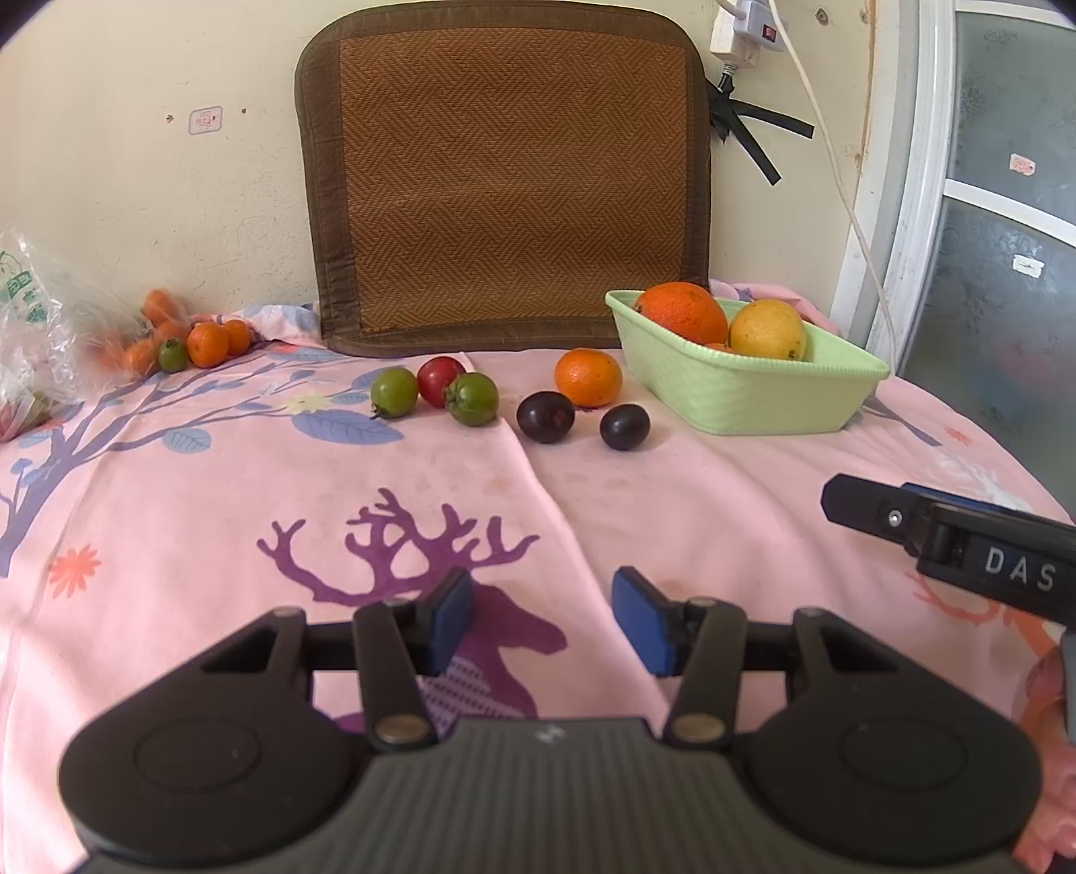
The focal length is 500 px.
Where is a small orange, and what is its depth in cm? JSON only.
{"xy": [588, 377], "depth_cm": 28.6}
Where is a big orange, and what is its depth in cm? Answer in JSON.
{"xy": [681, 310], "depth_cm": 33.1}
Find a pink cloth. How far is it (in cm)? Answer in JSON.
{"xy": [201, 510], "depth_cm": 18.2}
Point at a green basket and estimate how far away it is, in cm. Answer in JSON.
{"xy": [747, 397], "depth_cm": 26.1}
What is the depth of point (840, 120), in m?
0.44
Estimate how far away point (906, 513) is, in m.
0.13
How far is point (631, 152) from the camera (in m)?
0.40
